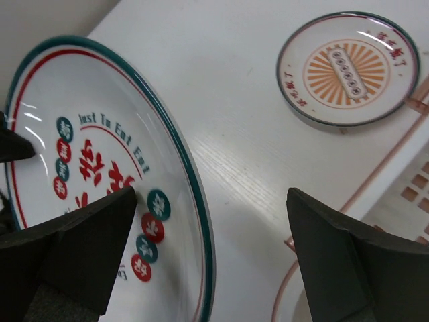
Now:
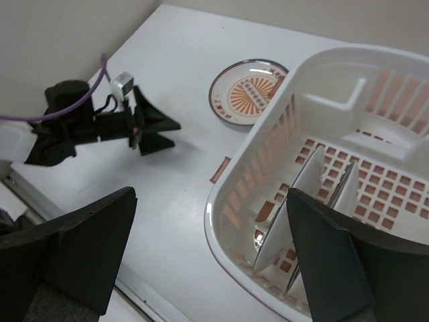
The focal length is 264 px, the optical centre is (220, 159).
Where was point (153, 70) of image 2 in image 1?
[196, 9]
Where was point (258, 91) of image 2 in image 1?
[353, 67]
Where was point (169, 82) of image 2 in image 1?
[219, 32]
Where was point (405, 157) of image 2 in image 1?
out of view
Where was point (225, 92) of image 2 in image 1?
[301, 61]
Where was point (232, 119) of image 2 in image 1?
[308, 108]
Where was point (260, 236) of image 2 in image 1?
hidden
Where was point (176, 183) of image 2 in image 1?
[215, 190]
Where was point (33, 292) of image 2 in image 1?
on the gripper
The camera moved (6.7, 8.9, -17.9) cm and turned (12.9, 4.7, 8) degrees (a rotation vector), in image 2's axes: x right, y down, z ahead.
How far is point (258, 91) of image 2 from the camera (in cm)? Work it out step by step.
In image 1: (353, 67)
Lens distortion: small
Without the rotation = (353, 67) rotated by (-12.9, -4.7, -8) degrees = (312, 117)
Disparity in x = 312 − 258 = 54 px
Pixels from centre = 312 − 220 = 92 px
Depth = (focal length × move right − pixels from centre × move ahead) ÷ disparity = (264 × 6.7 − 92 × (-17.9)) ÷ 54 = (1768.8 − (-1646.8)) ÷ 54 = 3415.6 ÷ 54 = 63.3 cm
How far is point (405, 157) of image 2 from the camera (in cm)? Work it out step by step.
In image 1: out of view, so can't triangulate
Depth by eye ≈ 44.1 cm
